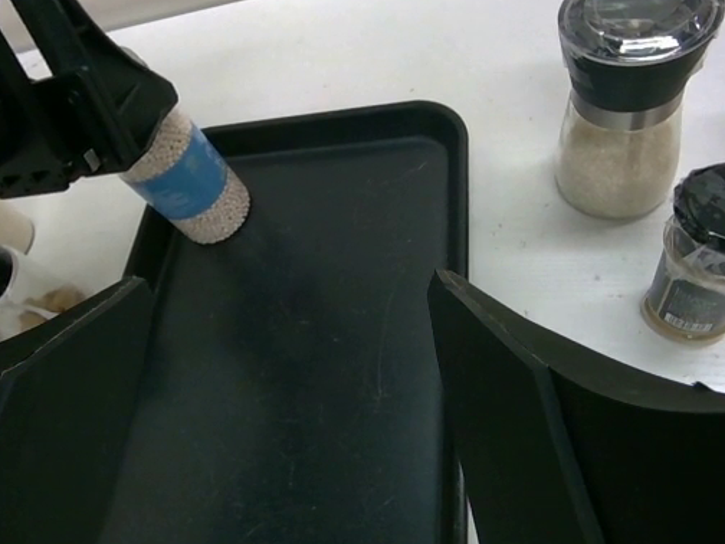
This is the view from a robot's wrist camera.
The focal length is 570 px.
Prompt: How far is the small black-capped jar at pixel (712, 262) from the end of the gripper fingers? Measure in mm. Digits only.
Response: 174

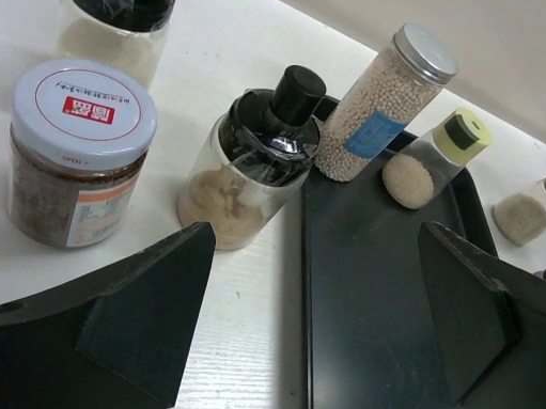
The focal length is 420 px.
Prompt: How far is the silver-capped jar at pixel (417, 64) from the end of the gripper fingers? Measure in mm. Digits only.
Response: 210

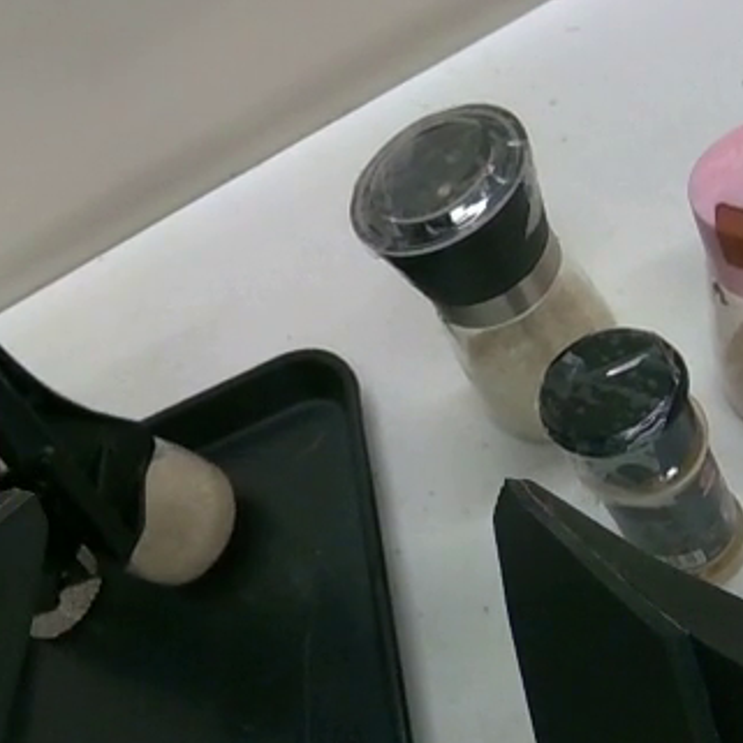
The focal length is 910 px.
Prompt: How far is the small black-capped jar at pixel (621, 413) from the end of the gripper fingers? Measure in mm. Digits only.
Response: 133

